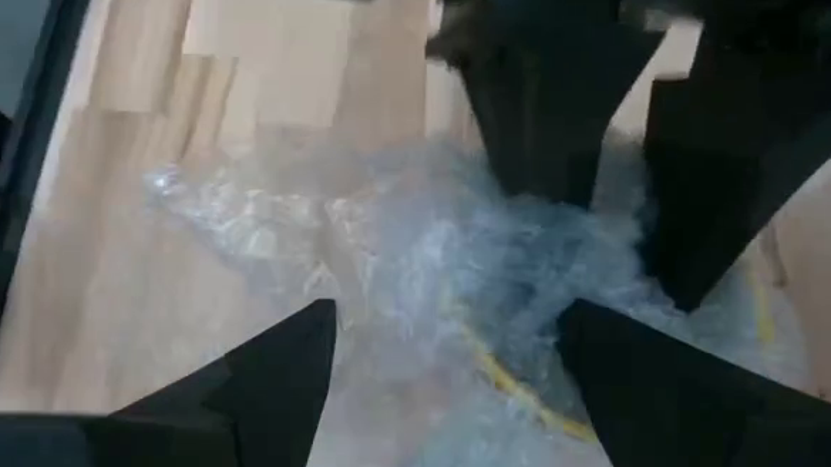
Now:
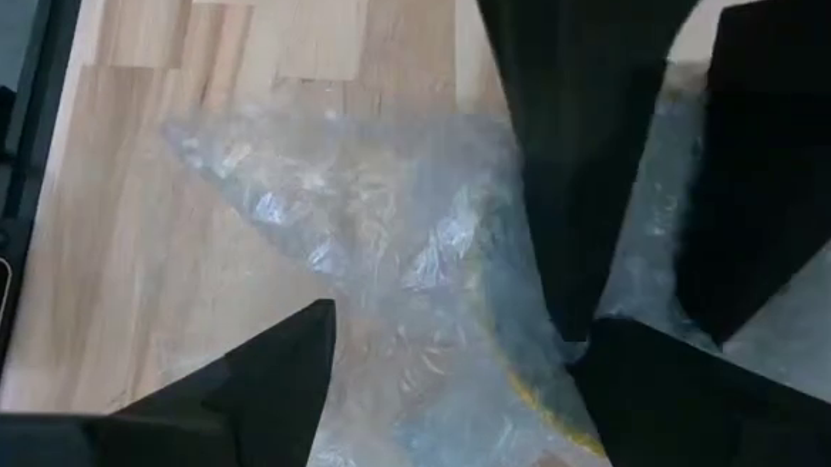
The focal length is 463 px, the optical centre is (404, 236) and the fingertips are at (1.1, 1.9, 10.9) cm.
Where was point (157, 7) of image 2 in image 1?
[148, 54]
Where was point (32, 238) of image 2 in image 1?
[14, 275]
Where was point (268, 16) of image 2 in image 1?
[253, 69]
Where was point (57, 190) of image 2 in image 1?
[42, 227]
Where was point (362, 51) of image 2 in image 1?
[338, 102]
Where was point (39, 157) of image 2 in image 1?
[26, 195]
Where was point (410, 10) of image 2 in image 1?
[382, 66]
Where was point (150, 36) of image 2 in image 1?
[140, 81]
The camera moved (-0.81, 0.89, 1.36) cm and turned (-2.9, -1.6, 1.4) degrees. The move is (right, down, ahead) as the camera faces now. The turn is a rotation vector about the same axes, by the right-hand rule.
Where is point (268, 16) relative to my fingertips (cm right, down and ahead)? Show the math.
Match in image 1: (253, 69)
Lens distortion: small
Without the rotation = (253, 69) rotated by (2.9, 1.6, -1.4) degrees = (260, 47)
Parallax in y = 47 - 16 = 31 px
Pixels from centre = 47 - 236 = -189 px
Depth = (focal length × move down - pixels from centre × move ahead) / parallax = (463 × 0.89 - (-189) × 1.36) / 31 = (412.07 - (-257.04)) / 31 = 669.11 / 31 = 21.6 cm
Right of the camera = (x - centre x) × depth / focal length = (268 - 404) × 21.6 / 463 = -6.3 cm
Down from the camera = (y - centre y) × depth / focal length = (16 - 236) × 21.6 / 463 = -10.3 cm
Offset = (right, down, depth) - fingertips = (-6.3, -10.3, 21.6) - (1.1, 1.9, 10.9) = (-7.4, -12.2, 10.7) cm
Would the fingertips close on that exact spot? no
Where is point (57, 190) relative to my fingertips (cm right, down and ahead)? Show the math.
Match in image 1: (42, 227)
Lens distortion: small
Without the rotation = (42, 227) rotated by (2.9, 1.6, -1.4) degrees = (61, 212)
Parallax in y = 212 - 190 = 22 px
Pixels from centre = 212 - 236 = -24 px
Depth = (focal length × move down - pixels from centre × move ahead) / parallax = (463 × 0.89 - (-24) × 1.36) / 22 = (412.07 - (-32.64)) / 22 = 444.71 / 22 = 20.2 cm
Right of the camera ≈ -15.3 cm
Down from the camera ≈ -2.0 cm
Offset = (right, down, depth) - fingertips = (-15.3, -2.0, 20.2) - (1.1, 1.9, 10.9) = (-16.4, -3.9, 9.3) cm
Would the fingertips close on that exact spot? no
